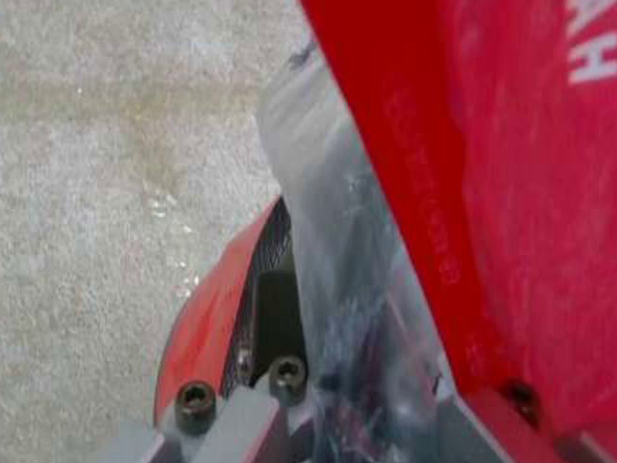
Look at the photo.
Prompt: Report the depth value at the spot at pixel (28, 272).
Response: 0.394 m

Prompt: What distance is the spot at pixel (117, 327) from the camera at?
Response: 0.412 m

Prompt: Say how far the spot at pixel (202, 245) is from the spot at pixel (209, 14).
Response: 0.321 m

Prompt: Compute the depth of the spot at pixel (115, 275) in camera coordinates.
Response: 0.434 m

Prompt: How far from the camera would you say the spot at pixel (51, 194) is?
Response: 0.438 m

